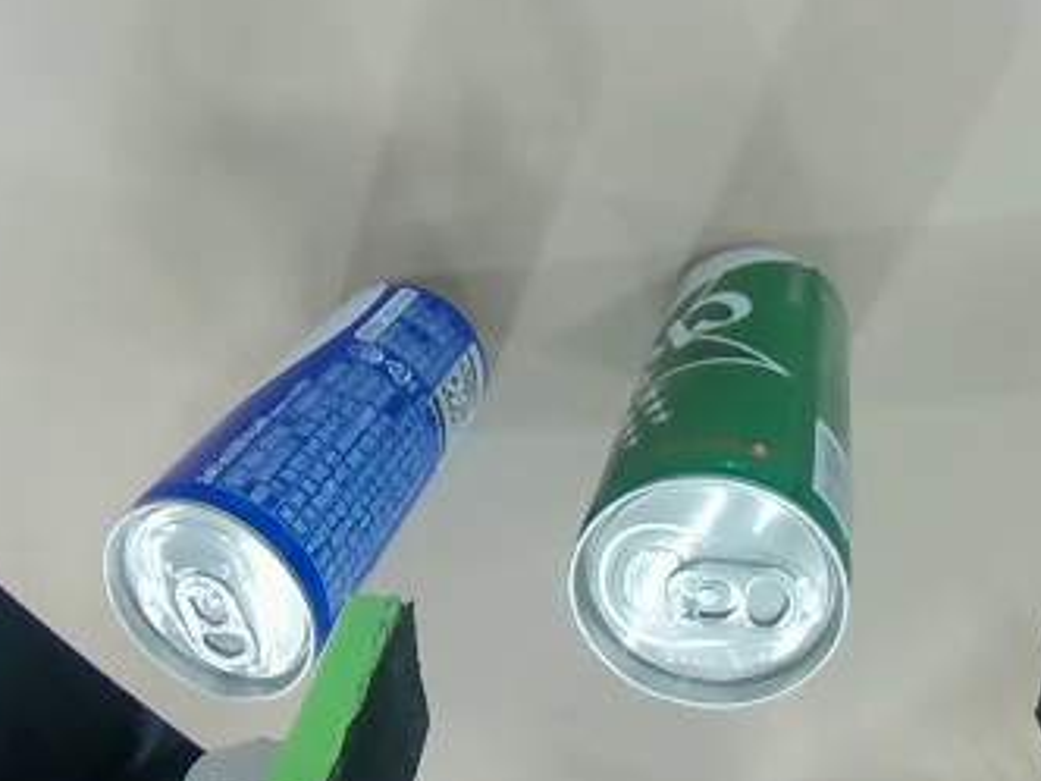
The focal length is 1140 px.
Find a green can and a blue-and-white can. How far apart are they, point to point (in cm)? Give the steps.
Green can: at (722, 484), depth: about 19.4 cm
Blue-and-white can: at (296, 484), depth: about 23.4 cm
Offset across the image: about 8.9 cm
Depth offset = 23.4 - 19.4 = 4.0 cm
Straight-line distance = sqrt(offset across the image^2 + depth offset^2) = sqrt(8.9^2 + 4.0^2) = 9.8 cm
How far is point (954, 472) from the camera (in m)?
0.330
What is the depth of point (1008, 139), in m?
0.294
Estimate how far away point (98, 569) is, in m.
0.399
